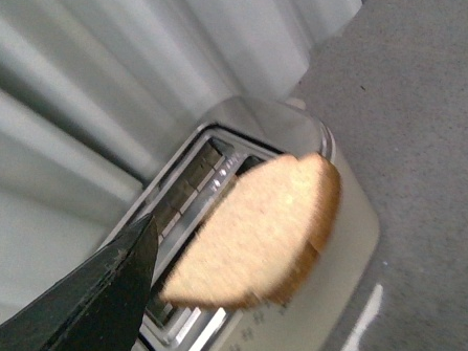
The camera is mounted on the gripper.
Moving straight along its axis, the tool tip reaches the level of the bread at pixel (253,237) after 10.9 cm.
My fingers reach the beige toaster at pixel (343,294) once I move 4.7 cm right, 26.2 cm down and 18.8 cm forward.
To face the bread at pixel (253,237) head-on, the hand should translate 2.7 cm left and 11.0 cm down.
